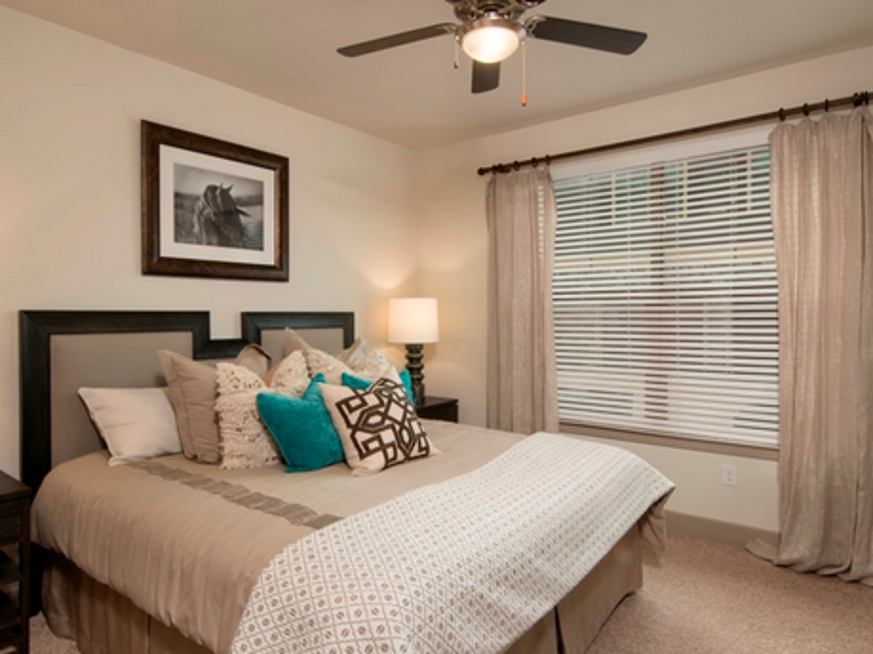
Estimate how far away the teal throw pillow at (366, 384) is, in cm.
274.2
